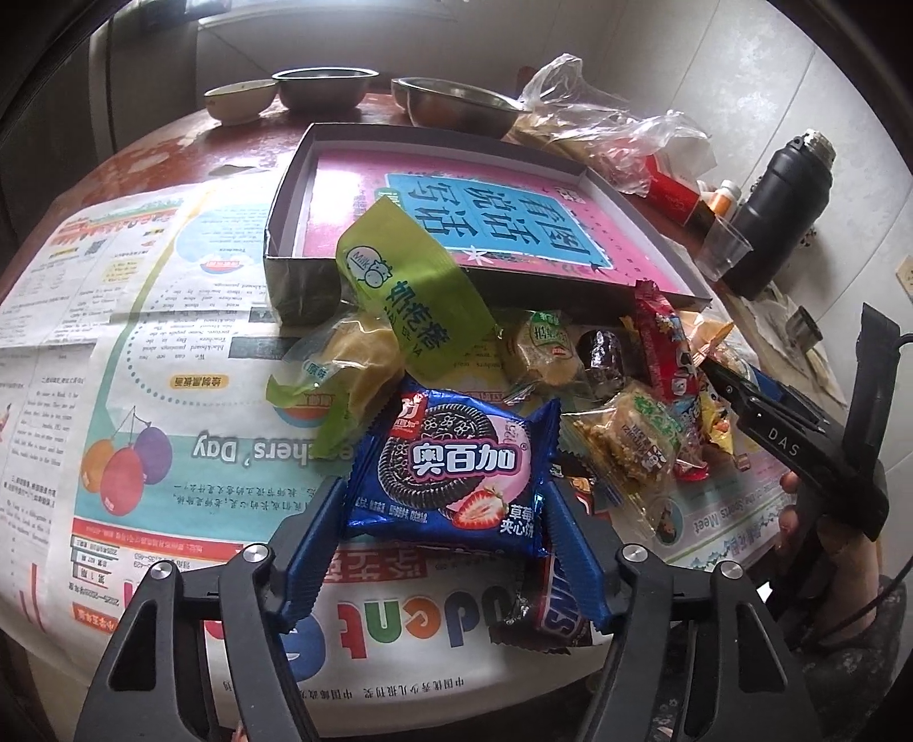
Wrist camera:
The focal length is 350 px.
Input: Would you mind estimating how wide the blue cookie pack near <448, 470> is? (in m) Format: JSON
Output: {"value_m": 0.062}
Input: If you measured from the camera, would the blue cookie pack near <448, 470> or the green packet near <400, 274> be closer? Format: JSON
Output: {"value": "blue cookie pack"}
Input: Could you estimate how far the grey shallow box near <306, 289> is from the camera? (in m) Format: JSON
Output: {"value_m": 0.138}
